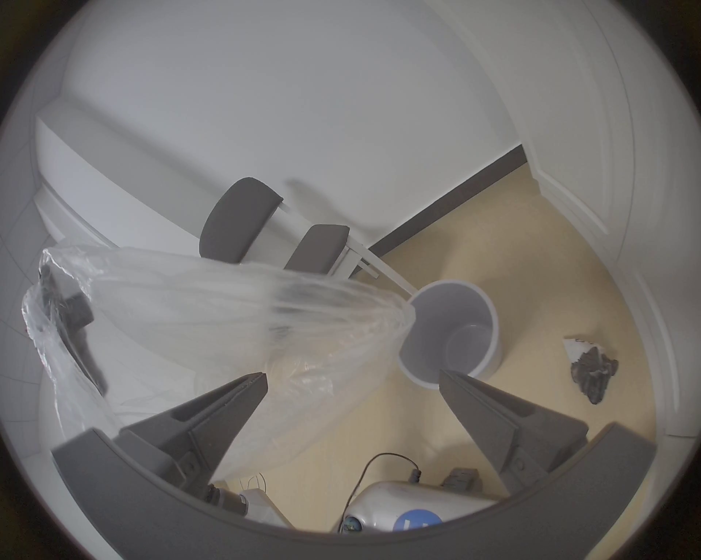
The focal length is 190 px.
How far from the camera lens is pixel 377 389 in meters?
0.647

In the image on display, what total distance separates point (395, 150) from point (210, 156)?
2.636ft

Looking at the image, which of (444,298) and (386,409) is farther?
(386,409)

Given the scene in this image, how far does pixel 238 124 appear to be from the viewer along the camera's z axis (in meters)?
0.539

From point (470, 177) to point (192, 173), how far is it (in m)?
1.295

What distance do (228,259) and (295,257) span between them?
0.279 m

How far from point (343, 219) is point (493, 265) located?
0.667m

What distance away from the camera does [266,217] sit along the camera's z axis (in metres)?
0.678

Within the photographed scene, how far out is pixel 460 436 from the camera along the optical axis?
1.203ft

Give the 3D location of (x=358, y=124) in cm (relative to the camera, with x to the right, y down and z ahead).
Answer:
(2.8, -56.1, 55.9)

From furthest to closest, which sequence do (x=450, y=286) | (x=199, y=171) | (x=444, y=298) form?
(x=199, y=171)
(x=444, y=298)
(x=450, y=286)

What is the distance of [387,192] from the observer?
768 mm

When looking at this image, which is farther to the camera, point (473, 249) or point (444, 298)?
point (473, 249)

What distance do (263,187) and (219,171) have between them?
31.9cm

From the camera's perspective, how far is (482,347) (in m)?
0.453

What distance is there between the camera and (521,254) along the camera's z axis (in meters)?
0.464

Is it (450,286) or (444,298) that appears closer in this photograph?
(450,286)

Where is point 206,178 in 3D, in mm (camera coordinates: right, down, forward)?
(-704, -498, 710)

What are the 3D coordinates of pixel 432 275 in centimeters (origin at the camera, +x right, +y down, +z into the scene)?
(32.5, -2.0, 72.1)

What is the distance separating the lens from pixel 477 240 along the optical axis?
24.44 inches

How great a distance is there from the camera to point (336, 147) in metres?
0.631

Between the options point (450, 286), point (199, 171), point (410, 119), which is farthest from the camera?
point (199, 171)

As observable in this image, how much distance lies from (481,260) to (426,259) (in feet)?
0.808
